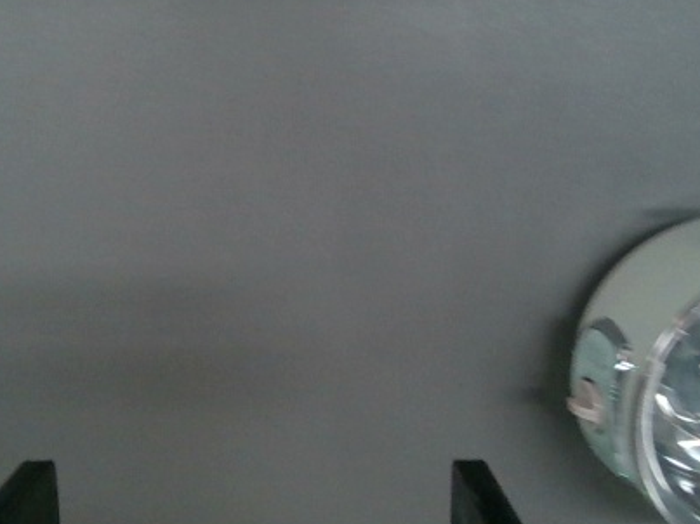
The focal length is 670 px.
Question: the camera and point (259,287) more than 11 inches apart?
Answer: yes

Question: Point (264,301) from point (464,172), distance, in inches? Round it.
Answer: 8 inches

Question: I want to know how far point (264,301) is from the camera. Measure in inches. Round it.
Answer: 24 inches

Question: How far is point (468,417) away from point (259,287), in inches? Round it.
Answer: 9 inches

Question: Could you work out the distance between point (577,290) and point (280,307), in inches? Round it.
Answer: 10 inches

